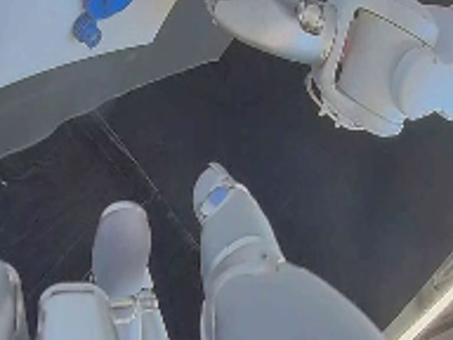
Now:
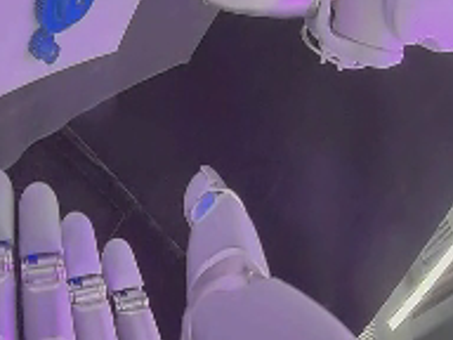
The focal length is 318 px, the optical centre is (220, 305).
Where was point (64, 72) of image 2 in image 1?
[103, 56]
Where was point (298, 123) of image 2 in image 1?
[321, 133]
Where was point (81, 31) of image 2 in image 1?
[122, 21]
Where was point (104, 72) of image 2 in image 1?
[139, 61]
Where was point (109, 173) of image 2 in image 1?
[133, 160]
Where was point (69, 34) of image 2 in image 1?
[111, 22]
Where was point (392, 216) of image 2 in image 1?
[407, 235]
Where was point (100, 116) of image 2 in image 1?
[128, 103]
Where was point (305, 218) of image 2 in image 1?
[321, 227]
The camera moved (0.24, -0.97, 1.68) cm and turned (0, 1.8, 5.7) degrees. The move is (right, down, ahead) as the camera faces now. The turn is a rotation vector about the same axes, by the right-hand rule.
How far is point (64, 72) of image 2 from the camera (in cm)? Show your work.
Same point in image 1: (103, 56)
Lens distortion: too large to triangulate
Depth by eye ≈ 27.4 cm
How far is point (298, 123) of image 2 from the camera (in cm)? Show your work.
Same point in image 1: (321, 133)
Lens distortion: too large to triangulate
Depth by eye ≈ 91.4 cm
